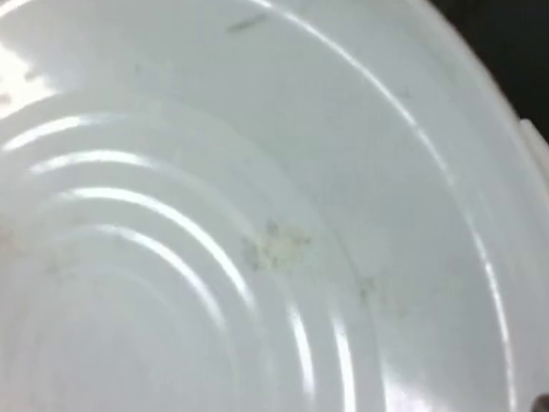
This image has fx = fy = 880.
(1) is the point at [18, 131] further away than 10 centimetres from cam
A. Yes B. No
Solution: A.
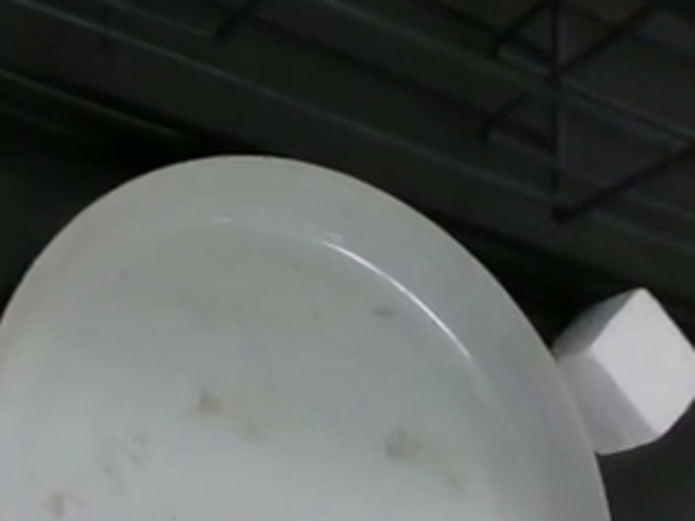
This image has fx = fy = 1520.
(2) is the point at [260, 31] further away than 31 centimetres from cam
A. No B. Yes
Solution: B.
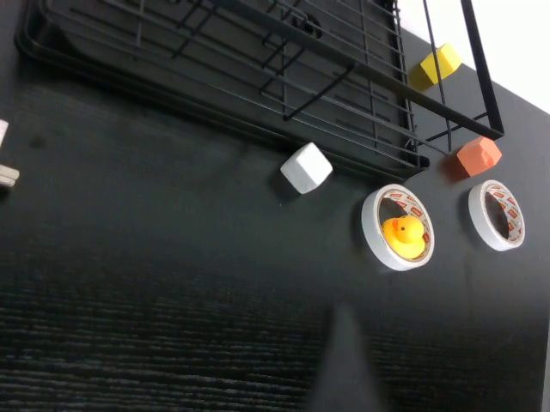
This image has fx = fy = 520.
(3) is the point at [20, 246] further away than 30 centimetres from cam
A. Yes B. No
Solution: A.
